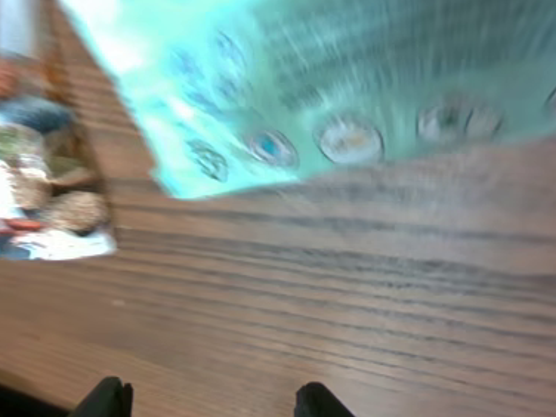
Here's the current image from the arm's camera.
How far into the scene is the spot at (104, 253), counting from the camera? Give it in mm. about 176 mm
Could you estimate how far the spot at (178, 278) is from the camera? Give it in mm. about 173 mm
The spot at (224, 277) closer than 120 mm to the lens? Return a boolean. false
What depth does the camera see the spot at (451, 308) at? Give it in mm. about 146 mm
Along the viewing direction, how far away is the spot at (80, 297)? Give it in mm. about 200 mm
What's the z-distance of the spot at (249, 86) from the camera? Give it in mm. about 94 mm
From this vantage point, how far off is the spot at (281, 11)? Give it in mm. about 85 mm
